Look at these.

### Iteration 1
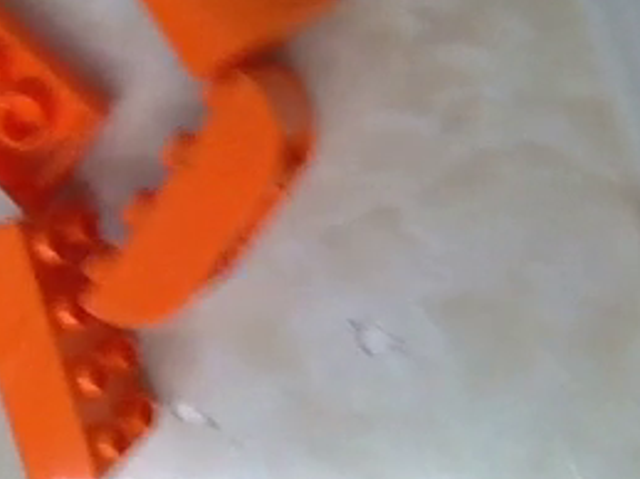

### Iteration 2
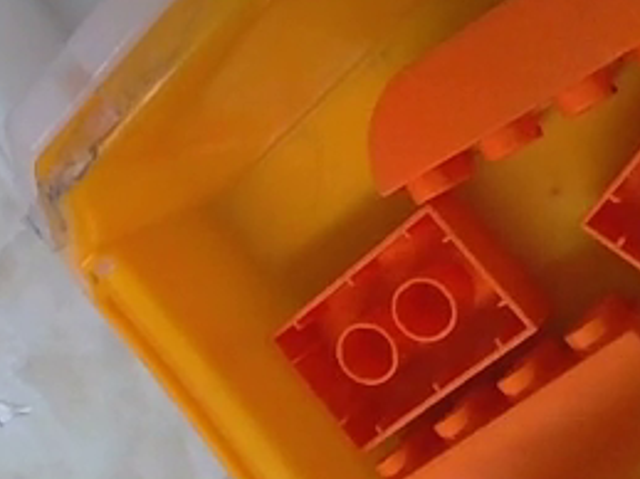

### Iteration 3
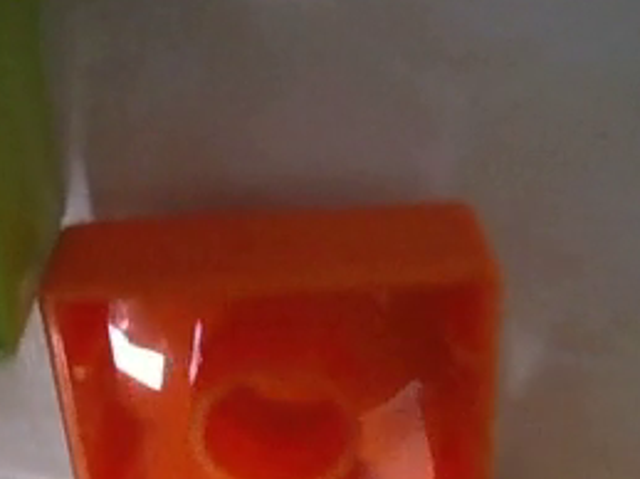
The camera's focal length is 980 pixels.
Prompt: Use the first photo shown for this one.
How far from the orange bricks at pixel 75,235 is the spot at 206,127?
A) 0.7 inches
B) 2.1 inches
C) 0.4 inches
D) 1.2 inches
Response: B) 2.1 inches

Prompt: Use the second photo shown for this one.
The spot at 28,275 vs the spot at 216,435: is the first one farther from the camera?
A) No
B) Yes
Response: B) Yes

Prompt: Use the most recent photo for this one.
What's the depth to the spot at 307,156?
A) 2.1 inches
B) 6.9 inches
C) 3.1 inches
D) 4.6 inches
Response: C) 3.1 inches

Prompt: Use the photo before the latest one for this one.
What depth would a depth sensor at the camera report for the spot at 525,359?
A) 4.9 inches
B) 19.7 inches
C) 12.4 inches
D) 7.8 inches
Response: D) 7.8 inches

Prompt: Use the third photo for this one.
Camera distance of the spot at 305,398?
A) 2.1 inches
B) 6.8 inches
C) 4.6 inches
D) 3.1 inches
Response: D) 3.1 inches

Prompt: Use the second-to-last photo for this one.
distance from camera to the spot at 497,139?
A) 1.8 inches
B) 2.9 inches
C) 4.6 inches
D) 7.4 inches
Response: D) 7.4 inches

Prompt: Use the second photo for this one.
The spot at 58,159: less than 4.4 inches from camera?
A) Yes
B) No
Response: B) No

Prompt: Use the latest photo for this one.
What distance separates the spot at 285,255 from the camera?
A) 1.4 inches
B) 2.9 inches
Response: B) 2.9 inches

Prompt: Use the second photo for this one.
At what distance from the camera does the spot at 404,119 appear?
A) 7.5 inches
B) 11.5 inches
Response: A) 7.5 inches

